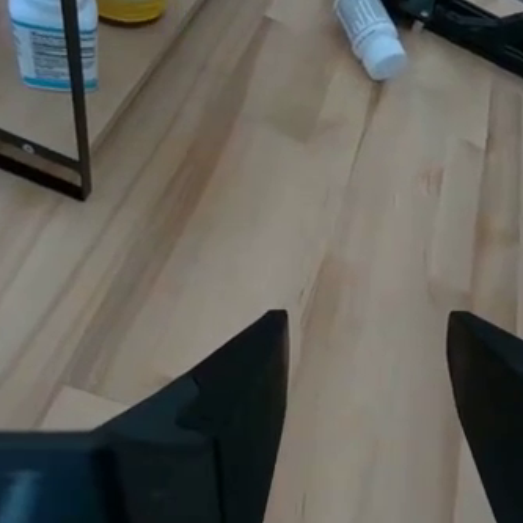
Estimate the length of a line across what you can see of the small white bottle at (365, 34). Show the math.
True span ~ 4.7 cm
Endpoints: (350, 42), (391, 21)
Span in pixels = sqrt((391 - 350)**2 + (42 - 21)**2) = 46 px
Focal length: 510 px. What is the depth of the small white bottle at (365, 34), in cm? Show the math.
Distance = focal length * true span / span in pixels = 510 * 4.7 / 46 = 52.1 cm
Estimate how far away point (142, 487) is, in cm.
3.9
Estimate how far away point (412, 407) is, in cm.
38.3
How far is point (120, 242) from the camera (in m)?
0.37
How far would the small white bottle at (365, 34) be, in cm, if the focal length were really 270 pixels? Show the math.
Distance = focal length * true span / span in pixels = 270 * 4.7 / 46 = 27.6 cm
